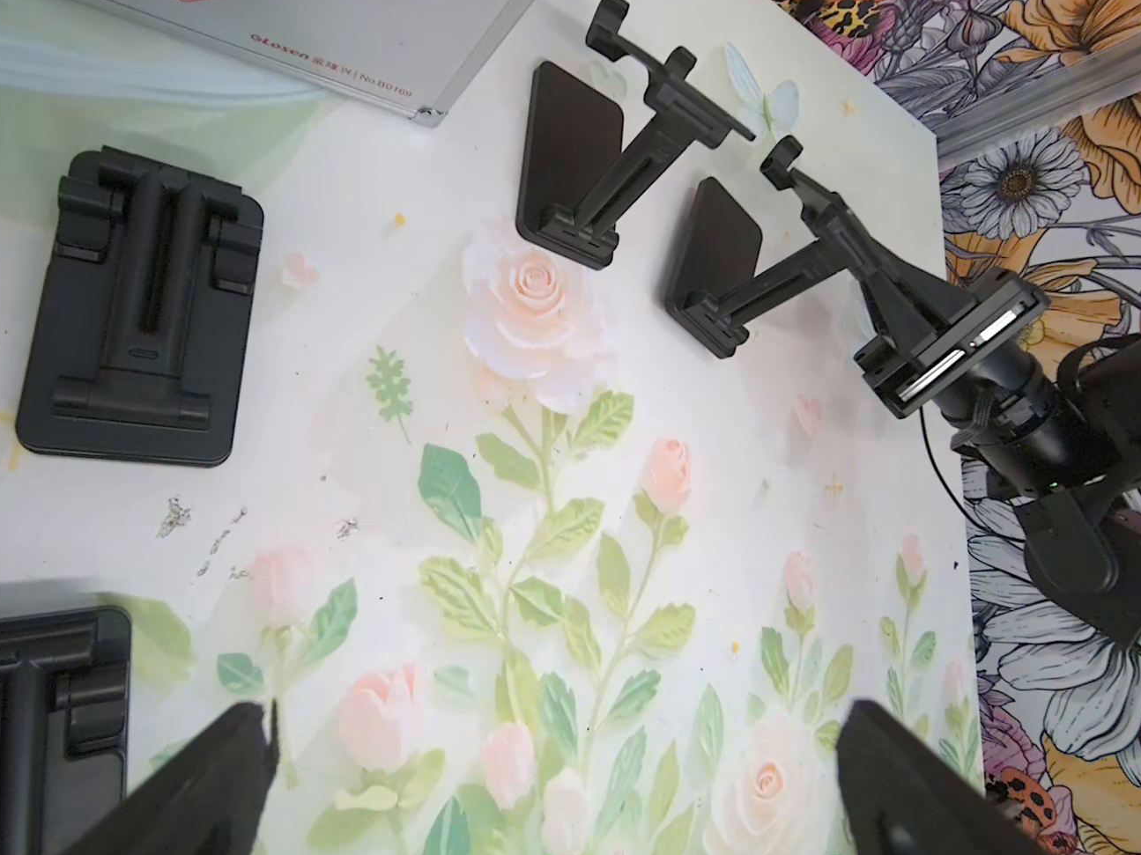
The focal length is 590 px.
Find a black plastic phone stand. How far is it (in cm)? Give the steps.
Position in the image: (135, 363)
Opposite edges: (120, 458), (163, 164)
Apparent size = sqrt((163 - 120)^2 + (458 - 164)^2) = 297 px
True size: about 10.9 cm
Depth = focal length * true size / apparent size = 590 * 10.9 / 297 = 21.7 cm
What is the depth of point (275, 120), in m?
0.291
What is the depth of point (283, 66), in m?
0.284
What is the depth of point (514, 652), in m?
0.327
